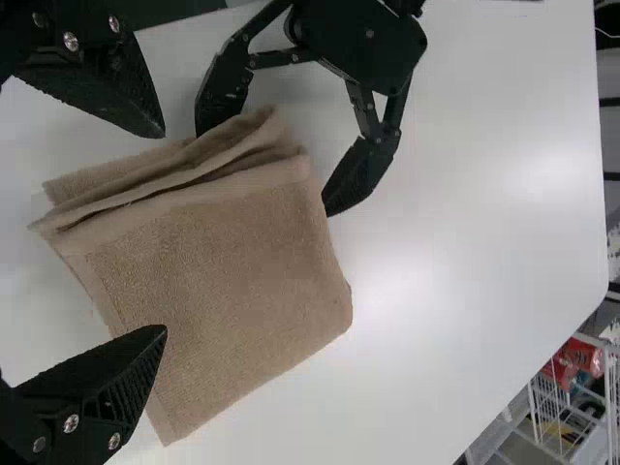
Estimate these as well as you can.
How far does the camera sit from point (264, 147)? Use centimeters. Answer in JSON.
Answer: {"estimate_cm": 29.6}
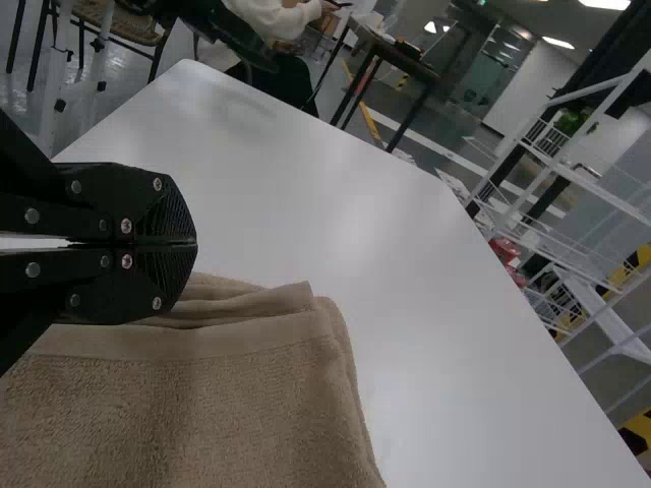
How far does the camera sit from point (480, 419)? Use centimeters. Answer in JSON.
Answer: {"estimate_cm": 33.8}
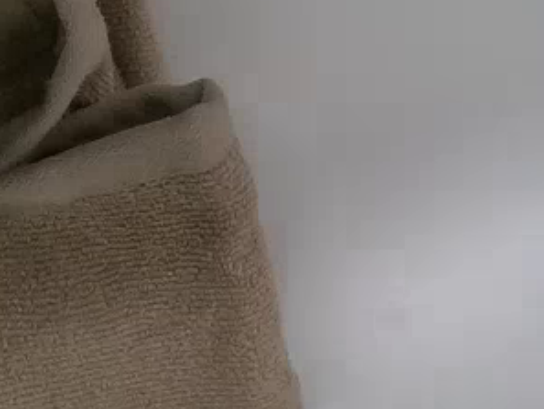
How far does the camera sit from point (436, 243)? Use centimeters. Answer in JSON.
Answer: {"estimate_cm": 31.9}
